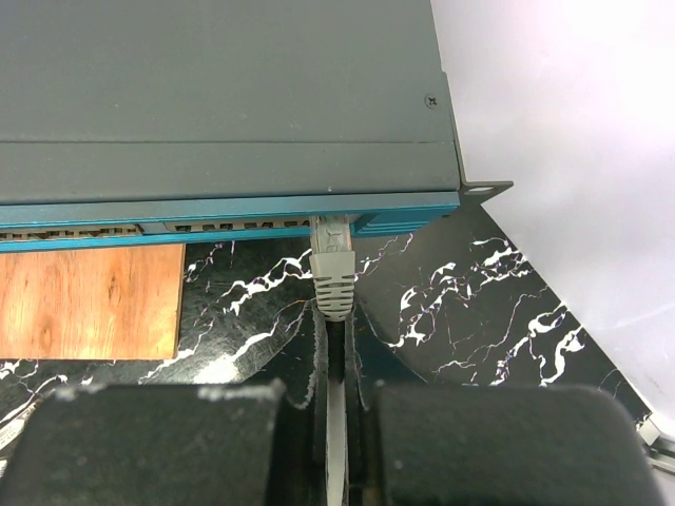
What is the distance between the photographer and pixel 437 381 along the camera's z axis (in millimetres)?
421

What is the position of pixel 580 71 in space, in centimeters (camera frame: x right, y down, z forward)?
(15.8, -12.3, 27.0)

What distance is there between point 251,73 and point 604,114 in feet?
0.861

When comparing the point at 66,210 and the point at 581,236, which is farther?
the point at 581,236

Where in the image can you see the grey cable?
(335,423)

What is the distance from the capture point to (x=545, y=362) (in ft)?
1.458

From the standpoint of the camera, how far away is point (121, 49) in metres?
0.109

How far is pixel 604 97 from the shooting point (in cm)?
26.9

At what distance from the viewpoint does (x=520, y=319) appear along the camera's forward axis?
0.447 meters

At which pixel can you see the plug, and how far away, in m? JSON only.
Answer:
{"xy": [332, 269], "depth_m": 0.122}

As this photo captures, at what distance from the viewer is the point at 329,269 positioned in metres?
0.122

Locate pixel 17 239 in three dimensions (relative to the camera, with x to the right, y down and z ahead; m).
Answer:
(-0.101, -0.006, 0.127)

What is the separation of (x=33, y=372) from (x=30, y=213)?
13.84 inches

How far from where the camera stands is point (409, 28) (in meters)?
0.134

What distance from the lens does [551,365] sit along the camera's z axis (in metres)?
0.445

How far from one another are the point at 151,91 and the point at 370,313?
1.111 feet

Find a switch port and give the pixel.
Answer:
(240,225)

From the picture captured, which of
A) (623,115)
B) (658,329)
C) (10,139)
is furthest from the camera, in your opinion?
(658,329)

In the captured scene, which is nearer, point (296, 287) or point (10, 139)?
point (10, 139)

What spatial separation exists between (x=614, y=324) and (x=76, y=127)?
47.3cm
